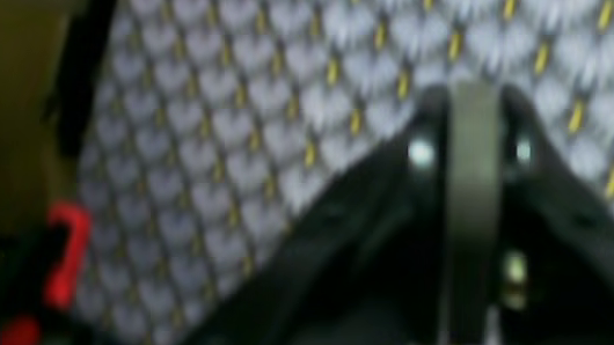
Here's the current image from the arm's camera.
**Of the spot at pixel (128, 188) and the spot at pixel (300, 203), which has the smaller depth?**
spot at pixel (300, 203)

**Of the spot at pixel (342, 26) and the spot at pixel (182, 255), which has the smaller depth?**
spot at pixel (342, 26)

**Of the spot at pixel (223, 198) and the spot at pixel (368, 92), which has the smaller depth?**
spot at pixel (368, 92)

